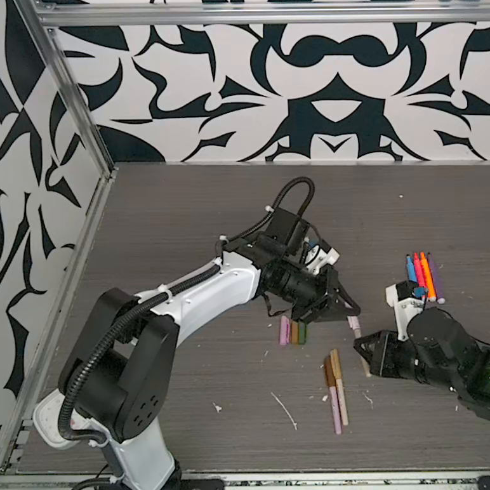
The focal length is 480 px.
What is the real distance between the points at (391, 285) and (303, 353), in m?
0.26
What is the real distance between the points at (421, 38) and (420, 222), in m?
0.41
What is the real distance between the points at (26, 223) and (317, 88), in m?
0.67
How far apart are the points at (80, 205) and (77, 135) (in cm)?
16.9
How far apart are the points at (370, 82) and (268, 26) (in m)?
0.26
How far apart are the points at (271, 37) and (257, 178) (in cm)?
36.7
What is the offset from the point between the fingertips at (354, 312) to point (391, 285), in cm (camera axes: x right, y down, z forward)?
5.3, -5.9, -7.6
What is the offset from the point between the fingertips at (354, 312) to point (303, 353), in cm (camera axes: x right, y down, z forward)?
-9.1, 9.3, 7.8
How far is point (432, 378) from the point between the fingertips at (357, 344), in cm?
16.9
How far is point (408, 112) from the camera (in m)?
1.16
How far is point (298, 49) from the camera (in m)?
1.03
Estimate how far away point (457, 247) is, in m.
1.07
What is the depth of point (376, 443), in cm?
81.1
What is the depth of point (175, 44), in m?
1.01
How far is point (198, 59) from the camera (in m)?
1.04
